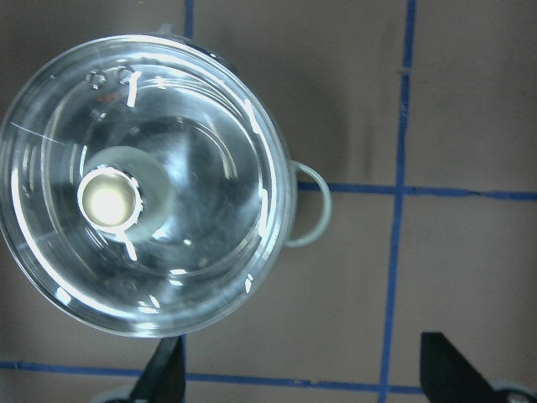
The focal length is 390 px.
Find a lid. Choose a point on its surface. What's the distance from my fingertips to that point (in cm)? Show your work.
Where the fingertips would meet: at (299, 344), depth ≈ 16.0 cm
Lid: at (146, 191), depth ≈ 27.0 cm
Ahead = object depth - fingertip depth = 27.0 - 16.0 = 11.0 cm
Right of the fingertips ≈ -9.9 cm
Down from the fingertips ≈ -6.6 cm
Distance = √(ahead² + right² + down²) = √(11.0² + (-9.9)² + (-6.6)²) = 16.2 cm
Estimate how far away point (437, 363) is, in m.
0.130
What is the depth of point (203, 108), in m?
0.365
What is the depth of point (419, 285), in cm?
45.4
